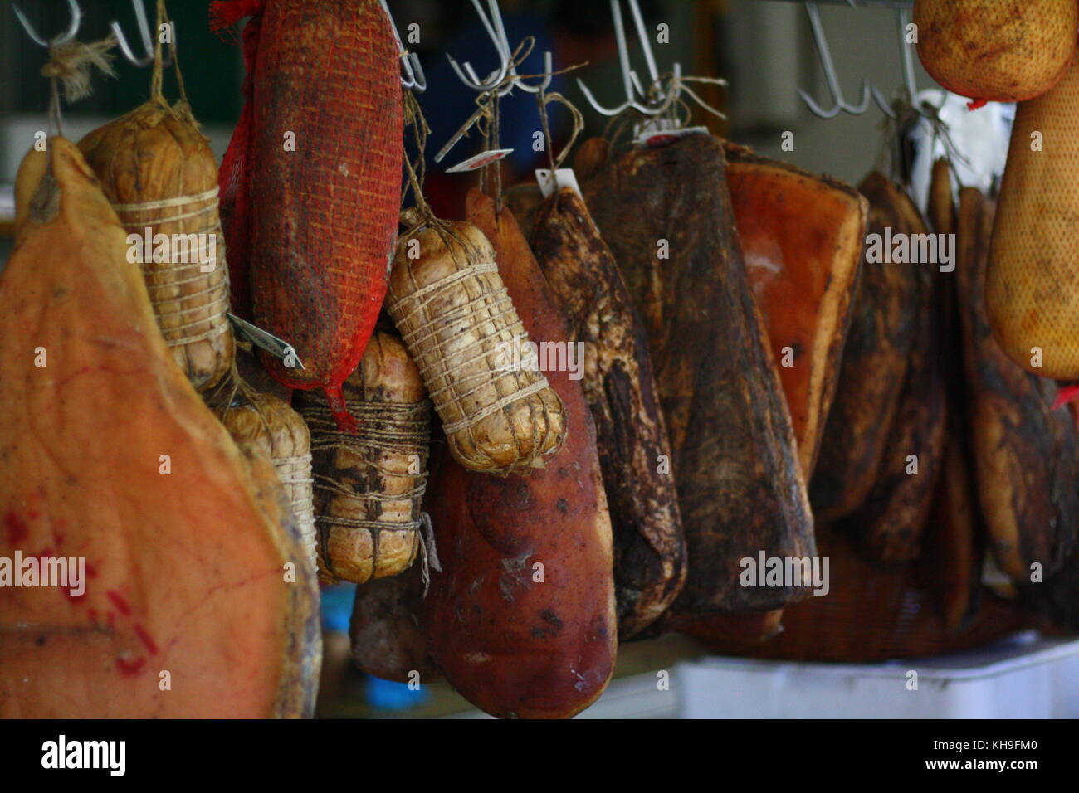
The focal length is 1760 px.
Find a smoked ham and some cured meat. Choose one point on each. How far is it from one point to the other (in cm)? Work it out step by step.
Smoked ham: at (705, 368), depth ≈ 147.2 cm
Cured meat: at (527, 544), depth ≈ 131.7 cm
Difference in the image plane ≈ 20.0 cm
Depth difference = 147.2 - 131.7 = 15.5 cm
Total distance = √(difference in the image plane² + depth difference²) = √(20.0² + 15.5²) = 25.3 cm
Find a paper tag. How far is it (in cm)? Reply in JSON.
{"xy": [662, 133], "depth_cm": 154.8}
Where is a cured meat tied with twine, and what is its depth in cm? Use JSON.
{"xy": [173, 209], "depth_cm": 110.7}
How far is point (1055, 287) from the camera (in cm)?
148.3
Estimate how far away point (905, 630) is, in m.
1.928
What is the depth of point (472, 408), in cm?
122.8
